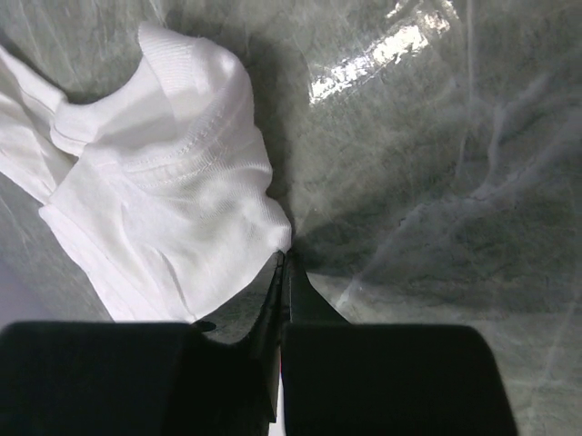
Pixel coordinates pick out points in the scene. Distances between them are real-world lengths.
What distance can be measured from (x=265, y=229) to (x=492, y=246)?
0.077m

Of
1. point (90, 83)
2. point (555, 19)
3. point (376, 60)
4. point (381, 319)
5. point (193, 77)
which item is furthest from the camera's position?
point (90, 83)

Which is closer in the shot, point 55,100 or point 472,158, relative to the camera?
point 472,158

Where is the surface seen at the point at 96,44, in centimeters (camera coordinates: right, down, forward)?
(-8.3, -7.0, 14.5)

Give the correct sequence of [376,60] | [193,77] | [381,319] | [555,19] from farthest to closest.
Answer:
[381,319] → [193,77] → [376,60] → [555,19]

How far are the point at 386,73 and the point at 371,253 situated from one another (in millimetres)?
61

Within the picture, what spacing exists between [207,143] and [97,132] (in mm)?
74

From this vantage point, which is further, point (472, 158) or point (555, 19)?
point (472, 158)

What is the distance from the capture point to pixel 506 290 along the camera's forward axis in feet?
0.334

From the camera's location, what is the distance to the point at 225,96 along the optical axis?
0.346ft

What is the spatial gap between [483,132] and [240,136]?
0.229ft

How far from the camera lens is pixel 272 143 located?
0.399ft

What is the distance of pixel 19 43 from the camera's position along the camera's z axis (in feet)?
0.586

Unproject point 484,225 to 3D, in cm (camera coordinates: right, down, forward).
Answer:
(5.0, 0.3, 9.5)

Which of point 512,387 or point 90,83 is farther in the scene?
point 90,83

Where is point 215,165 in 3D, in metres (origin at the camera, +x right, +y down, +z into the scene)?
(-0.028, -0.017, 0.120)

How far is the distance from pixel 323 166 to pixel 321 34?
39 millimetres

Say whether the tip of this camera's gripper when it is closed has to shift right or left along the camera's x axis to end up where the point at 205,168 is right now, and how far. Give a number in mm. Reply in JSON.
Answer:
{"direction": "left", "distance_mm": 26}

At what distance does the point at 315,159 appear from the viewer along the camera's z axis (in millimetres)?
115

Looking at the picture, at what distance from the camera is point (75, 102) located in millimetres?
180

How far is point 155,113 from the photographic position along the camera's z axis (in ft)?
0.438

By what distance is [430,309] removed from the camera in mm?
122

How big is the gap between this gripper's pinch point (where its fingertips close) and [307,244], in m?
0.015

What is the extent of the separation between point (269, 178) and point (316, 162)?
21 mm

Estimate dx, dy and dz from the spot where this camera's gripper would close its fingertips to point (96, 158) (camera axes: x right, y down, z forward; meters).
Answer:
(-0.081, -0.043, 0.003)

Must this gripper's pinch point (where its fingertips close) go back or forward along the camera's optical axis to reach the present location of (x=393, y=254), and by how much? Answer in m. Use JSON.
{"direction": "back", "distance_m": 0.031}

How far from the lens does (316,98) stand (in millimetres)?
102
